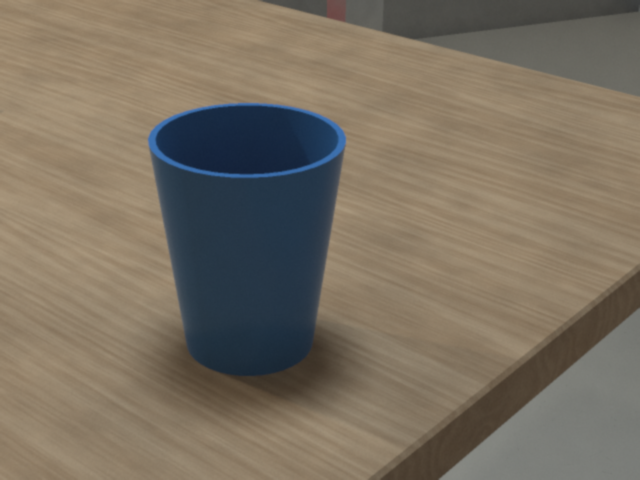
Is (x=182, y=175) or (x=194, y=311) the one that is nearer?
(x=182, y=175)

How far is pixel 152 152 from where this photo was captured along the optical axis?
443 millimetres

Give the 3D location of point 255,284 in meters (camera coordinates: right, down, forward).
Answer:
(-0.026, 0.018, 0.451)

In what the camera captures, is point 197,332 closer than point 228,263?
No

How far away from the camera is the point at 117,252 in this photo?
22.66 inches

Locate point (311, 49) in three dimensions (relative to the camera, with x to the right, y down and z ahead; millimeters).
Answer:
(-7, -150, 884)

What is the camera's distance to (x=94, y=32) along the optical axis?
913 mm

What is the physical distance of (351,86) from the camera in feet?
2.652

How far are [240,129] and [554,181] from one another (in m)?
0.244

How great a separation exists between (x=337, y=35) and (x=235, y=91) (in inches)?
6.20

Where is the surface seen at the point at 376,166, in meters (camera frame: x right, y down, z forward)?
(0.034, -0.045, 0.680)

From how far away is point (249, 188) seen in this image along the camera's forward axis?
1.395 feet

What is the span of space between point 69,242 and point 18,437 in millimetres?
166

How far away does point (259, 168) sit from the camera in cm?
50.1

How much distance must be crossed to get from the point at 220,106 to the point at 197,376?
0.117 meters

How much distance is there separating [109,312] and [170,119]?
0.103 meters

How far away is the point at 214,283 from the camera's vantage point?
17.85 inches

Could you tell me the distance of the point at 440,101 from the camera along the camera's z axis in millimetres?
784

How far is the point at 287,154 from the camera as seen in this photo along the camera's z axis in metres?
0.495

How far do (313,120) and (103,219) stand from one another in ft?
0.576
